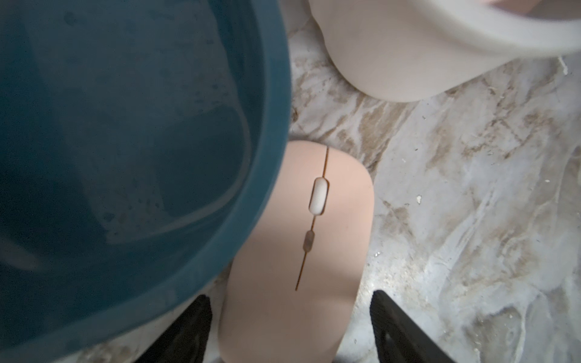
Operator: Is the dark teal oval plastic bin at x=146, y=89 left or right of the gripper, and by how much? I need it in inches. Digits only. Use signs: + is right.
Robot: -2.7
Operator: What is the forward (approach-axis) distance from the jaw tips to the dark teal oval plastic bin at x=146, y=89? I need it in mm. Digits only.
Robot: 47
